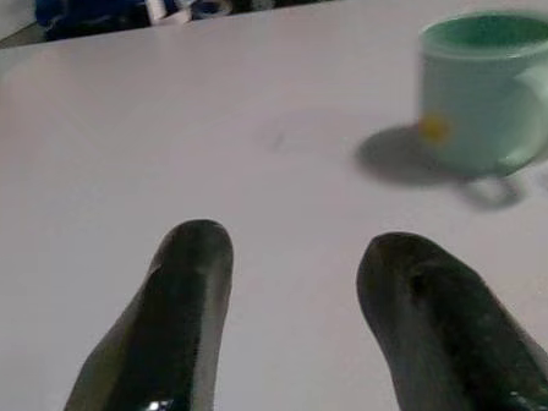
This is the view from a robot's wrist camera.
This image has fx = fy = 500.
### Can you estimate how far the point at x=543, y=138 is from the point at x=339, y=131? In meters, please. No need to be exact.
0.14

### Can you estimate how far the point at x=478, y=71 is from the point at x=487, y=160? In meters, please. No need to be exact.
0.05

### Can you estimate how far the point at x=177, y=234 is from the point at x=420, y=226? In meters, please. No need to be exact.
0.20

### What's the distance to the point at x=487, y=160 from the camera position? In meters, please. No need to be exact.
0.28

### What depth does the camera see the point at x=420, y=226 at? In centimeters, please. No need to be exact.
27

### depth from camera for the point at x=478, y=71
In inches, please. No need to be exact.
10

